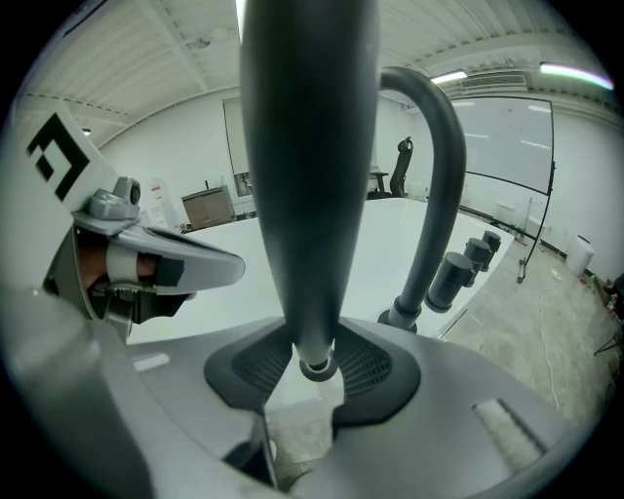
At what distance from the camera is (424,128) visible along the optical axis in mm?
2618

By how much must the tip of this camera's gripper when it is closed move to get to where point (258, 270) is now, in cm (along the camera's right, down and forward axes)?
(-29.8, 7.9, 64.5)

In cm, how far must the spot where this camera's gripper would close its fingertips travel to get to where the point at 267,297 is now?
76.8

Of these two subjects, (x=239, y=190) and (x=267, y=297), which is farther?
(x=239, y=190)

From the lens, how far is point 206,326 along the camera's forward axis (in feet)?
2.228

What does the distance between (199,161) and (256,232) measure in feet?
9.403

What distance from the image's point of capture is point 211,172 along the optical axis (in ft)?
7.619

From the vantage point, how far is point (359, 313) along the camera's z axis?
665 millimetres

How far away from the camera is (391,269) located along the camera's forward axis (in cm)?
88.7

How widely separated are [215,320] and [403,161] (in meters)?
2.037

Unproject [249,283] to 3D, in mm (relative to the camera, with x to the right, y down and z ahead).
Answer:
(-363, 203, 745)

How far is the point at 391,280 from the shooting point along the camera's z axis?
813mm

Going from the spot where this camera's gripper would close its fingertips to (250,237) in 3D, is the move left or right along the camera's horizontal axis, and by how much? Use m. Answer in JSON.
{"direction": "left", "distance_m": 0.323}

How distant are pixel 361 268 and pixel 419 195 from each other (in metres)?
3.314

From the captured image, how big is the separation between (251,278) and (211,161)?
9.407 feet

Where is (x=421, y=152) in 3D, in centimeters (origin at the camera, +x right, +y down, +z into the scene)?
(276.4, -244.6, 297.6)

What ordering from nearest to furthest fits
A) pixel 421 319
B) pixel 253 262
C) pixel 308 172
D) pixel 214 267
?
pixel 308 172 < pixel 214 267 < pixel 421 319 < pixel 253 262

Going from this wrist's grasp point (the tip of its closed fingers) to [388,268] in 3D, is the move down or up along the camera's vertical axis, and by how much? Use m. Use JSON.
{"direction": "down", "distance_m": 0.096}

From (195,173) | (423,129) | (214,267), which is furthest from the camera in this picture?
(423,129)

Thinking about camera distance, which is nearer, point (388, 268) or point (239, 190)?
point (388, 268)

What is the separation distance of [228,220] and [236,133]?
1733mm

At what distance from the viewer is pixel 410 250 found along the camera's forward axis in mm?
804

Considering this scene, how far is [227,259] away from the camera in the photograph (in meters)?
0.111

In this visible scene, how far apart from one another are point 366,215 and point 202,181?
3.115 metres

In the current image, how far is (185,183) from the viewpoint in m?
2.192

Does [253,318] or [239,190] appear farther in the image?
[239,190]

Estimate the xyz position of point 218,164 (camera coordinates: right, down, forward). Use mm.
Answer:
(-1875, -1577, 2325)
